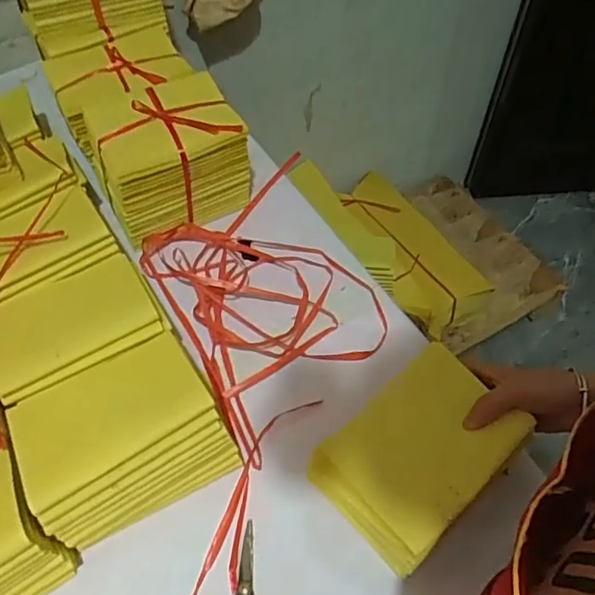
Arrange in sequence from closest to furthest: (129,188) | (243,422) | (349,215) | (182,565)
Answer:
1. (182,565)
2. (243,422)
3. (129,188)
4. (349,215)

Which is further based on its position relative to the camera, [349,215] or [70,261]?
[349,215]

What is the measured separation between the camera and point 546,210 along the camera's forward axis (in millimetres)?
2019

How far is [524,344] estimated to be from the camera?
166.2 centimetres

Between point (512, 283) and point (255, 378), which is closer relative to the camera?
point (255, 378)

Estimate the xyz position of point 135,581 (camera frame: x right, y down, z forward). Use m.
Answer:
(-0.144, 0.253, 0.501)

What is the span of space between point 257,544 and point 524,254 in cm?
152.4

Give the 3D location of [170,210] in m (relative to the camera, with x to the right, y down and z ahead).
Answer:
(-0.153, -0.104, 0.679)

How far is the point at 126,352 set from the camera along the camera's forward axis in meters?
0.530

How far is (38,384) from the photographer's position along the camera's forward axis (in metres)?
0.519

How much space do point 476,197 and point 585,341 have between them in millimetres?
628

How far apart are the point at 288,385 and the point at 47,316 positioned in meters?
0.252

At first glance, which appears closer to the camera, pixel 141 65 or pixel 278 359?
pixel 278 359

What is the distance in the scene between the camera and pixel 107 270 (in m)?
0.597

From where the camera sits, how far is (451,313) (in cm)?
145.9

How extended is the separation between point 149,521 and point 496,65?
2.661 metres

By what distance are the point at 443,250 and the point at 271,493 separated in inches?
47.16

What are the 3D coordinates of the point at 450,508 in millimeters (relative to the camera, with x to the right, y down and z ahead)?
(119, 164, 439)

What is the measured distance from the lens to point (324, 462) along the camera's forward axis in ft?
1.530

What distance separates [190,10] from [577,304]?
4.702 ft

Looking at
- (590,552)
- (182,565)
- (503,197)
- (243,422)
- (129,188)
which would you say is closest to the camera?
(590,552)

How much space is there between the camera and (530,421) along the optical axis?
482 millimetres

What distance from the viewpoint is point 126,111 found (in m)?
0.659
